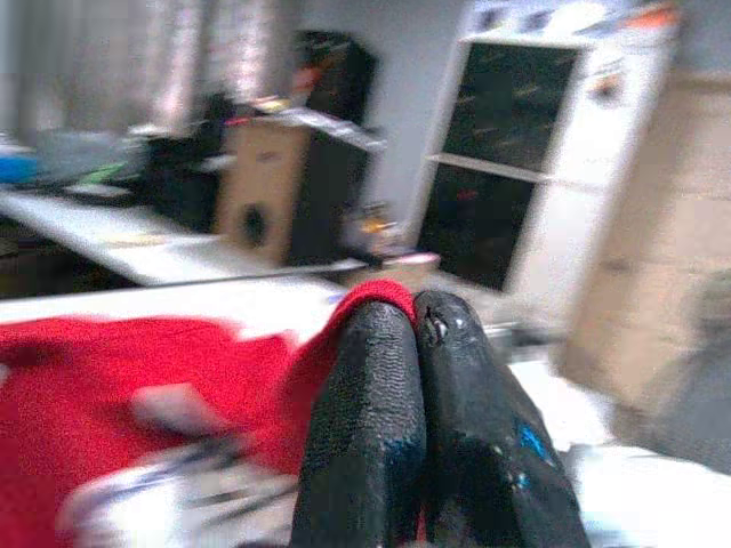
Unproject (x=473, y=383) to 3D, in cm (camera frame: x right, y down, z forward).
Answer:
(1.5, 1.5, 6.4)

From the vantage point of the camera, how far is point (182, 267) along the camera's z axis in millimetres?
890

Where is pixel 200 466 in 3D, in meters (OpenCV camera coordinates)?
(-0.104, 0.119, 0.284)

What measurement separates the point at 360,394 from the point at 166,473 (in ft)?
0.873

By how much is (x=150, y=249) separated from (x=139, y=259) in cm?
5.8

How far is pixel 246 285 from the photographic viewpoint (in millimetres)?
886

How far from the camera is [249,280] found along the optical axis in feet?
2.977

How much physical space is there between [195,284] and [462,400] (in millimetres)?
857

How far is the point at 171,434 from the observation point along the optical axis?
294mm

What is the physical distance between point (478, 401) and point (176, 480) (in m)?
0.269

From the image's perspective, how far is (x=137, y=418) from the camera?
0.959 ft

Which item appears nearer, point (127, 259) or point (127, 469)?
point (127, 469)

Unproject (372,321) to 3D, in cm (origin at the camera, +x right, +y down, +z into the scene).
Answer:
(0.1, 0.8, 7.6)

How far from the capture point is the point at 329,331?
0.326 ft

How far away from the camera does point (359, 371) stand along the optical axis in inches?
2.57

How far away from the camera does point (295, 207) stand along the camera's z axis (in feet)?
3.337

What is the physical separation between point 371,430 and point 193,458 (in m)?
0.273

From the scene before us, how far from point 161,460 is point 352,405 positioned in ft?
0.883

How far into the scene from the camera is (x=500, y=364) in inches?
2.78
